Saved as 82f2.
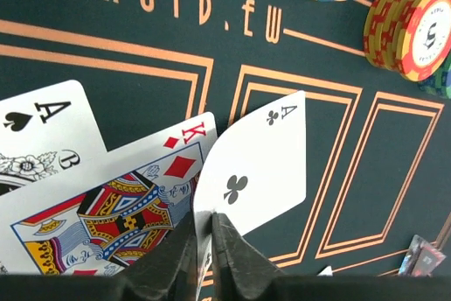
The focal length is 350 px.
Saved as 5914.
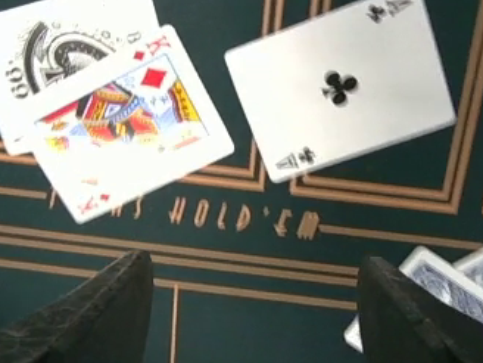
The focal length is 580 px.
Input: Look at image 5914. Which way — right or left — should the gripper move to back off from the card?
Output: left
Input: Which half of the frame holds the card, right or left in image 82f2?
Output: left
